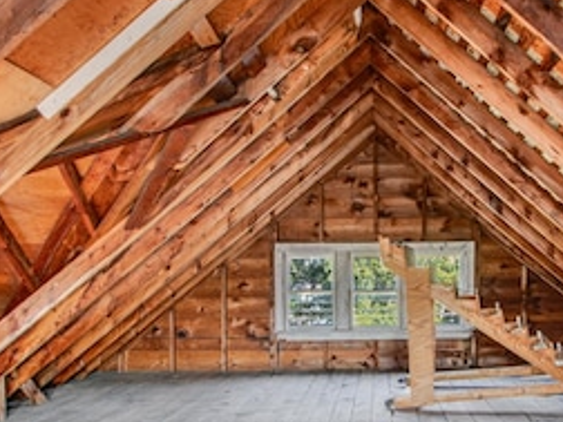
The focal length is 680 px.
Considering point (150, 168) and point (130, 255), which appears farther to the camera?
point (130, 255)

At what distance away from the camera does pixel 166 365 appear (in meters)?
9.15

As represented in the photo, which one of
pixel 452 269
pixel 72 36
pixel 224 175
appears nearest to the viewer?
pixel 72 36

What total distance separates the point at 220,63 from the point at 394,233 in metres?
6.22

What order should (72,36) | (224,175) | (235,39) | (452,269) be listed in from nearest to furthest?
(72,36) < (235,39) < (224,175) < (452,269)

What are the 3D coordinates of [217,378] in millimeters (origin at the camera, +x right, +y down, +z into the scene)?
(-752, 2088, 8460)

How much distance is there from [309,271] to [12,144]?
6950mm

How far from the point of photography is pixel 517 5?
278 cm

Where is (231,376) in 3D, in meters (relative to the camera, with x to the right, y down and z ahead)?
(-0.60, 2.10, 8.61)

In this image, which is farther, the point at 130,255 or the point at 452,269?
the point at 452,269

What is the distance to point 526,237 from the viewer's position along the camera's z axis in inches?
264

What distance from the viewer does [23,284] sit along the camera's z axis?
16.6 ft

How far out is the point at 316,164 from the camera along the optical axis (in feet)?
25.6

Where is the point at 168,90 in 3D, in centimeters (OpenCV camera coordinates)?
(-46, -50, 320)

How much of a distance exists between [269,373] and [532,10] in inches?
265

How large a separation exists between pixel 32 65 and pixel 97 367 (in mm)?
7197

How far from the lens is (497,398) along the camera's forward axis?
580cm

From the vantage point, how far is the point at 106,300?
5933 mm

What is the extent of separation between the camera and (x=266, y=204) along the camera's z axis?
7770 mm

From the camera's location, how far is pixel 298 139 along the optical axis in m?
5.95

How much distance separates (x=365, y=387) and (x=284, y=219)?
2.82 meters

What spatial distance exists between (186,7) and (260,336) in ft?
22.9

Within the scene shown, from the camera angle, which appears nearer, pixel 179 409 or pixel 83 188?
pixel 83 188
